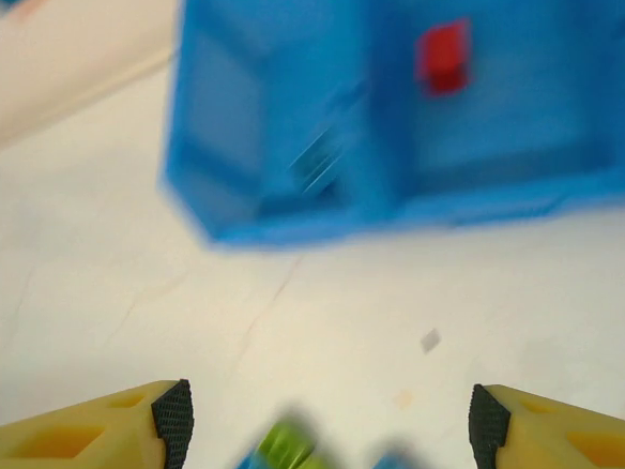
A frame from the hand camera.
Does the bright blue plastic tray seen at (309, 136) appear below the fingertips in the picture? no
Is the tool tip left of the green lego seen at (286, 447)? no
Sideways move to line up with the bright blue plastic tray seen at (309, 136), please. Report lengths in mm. left 20 mm
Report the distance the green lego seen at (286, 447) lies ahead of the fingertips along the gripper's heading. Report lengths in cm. approximately 15.2 cm
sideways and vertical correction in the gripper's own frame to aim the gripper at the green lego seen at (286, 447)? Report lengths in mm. left 33 mm, down 208 mm
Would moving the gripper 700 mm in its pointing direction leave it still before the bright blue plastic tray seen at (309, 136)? no
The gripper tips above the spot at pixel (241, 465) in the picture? yes
